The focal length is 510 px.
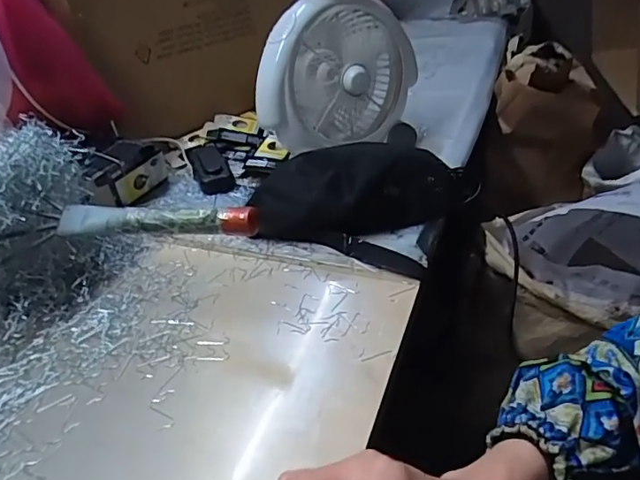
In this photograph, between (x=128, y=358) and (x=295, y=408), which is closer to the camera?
(x=295, y=408)

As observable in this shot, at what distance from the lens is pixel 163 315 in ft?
1.797

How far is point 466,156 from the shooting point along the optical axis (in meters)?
0.765

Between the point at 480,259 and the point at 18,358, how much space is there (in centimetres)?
57.5

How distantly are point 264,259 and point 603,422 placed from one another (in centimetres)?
38.9

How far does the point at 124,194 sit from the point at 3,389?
299 mm

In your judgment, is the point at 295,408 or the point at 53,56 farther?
the point at 53,56

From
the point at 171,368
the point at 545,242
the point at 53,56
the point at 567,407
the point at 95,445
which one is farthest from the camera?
the point at 545,242

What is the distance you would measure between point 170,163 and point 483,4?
963 millimetres

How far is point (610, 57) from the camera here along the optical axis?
1199 millimetres

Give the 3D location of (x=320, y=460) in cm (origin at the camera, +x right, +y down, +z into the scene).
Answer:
(0.1, 17.6, 40.3)

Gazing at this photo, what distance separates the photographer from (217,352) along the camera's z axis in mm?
502

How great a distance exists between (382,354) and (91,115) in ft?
1.806

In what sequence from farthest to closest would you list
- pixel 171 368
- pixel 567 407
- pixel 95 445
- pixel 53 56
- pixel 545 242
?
pixel 545 242 > pixel 53 56 > pixel 171 368 > pixel 95 445 > pixel 567 407

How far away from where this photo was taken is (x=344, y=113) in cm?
82.0

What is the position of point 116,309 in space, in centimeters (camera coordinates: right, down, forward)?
(-22.2, 7.7, 56.6)

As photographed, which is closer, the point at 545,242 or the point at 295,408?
the point at 295,408

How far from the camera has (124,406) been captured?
0.466 metres

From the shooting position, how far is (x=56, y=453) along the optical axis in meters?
0.434

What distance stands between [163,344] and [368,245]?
9.59 inches

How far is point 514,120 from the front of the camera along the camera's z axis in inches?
37.39

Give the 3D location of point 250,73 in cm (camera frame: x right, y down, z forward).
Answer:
(-10.9, -26.3, 82.4)

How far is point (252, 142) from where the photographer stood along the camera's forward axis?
32.55 inches
